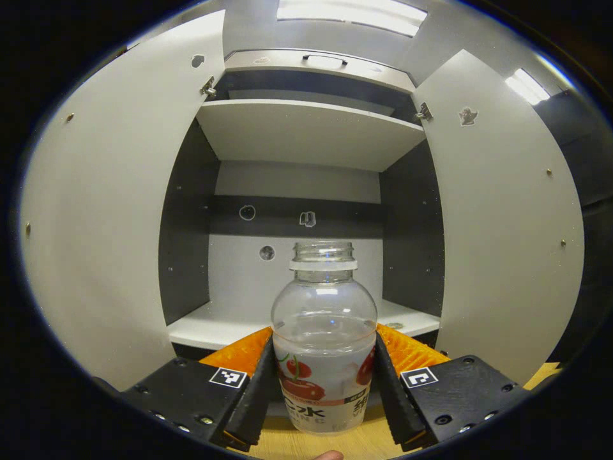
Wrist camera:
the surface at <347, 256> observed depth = 11 centimetres
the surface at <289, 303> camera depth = 10 centimetres
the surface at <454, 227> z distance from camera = 28 centimetres
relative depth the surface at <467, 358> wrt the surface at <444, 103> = -20 centimetres
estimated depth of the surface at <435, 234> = 33 centimetres
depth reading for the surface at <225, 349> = 10 centimetres
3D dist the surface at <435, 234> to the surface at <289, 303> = 34 centimetres
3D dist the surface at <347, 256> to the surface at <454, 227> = 28 centimetres
